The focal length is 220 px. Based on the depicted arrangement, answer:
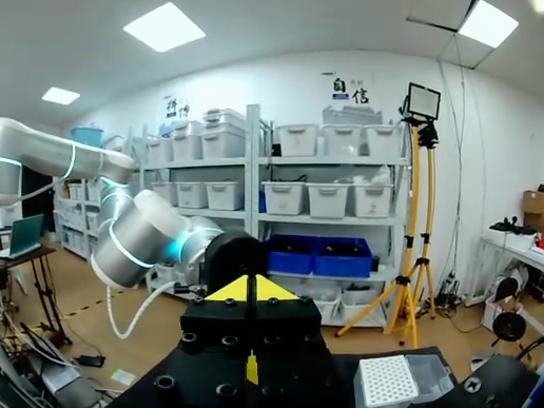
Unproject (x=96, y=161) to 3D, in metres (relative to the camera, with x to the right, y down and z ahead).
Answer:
(-0.480, -0.113, 0.464)

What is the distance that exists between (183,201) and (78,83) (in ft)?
8.547

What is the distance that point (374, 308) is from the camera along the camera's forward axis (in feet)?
5.529

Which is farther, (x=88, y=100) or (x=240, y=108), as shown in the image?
(x=88, y=100)

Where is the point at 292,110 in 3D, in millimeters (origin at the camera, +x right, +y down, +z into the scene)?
(215, -925, 2063)

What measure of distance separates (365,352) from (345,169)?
148.6cm

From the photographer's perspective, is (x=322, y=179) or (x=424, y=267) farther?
(x=322, y=179)

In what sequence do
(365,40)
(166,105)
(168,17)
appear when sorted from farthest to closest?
(166,105)
(365,40)
(168,17)

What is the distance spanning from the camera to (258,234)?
170.8 centimetres

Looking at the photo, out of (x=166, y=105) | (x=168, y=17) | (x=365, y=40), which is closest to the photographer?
(x=168, y=17)

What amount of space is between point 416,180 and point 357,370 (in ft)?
4.248

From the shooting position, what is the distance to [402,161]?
1337 mm

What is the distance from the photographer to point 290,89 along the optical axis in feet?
6.735

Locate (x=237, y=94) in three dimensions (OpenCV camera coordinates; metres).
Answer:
(-0.357, -1.192, 2.192)

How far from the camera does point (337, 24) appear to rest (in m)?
1.477

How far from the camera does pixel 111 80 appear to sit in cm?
214.9

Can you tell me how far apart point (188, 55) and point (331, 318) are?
9.796 feet

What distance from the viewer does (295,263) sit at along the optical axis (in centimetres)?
154.5

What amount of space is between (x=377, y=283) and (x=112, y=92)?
14.173 ft

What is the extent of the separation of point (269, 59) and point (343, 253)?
210.4cm

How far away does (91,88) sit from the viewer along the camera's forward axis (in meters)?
2.173

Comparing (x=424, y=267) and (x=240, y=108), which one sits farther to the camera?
(x=240, y=108)

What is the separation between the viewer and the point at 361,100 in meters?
1.887
